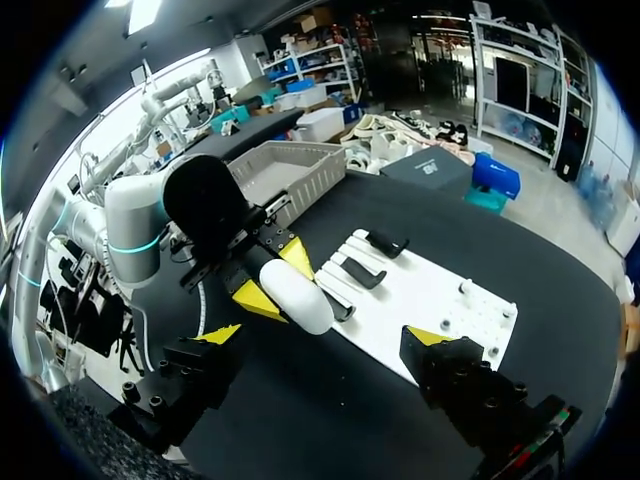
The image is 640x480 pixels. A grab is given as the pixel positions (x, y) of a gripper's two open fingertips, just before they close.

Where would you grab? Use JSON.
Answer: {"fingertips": [[451, 284], [480, 286]]}

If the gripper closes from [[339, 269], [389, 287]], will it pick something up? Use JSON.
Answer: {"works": true}

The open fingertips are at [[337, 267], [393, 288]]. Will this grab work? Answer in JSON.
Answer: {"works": true}

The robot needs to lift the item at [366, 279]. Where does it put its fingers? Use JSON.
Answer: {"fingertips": [[354, 289], [371, 268]]}

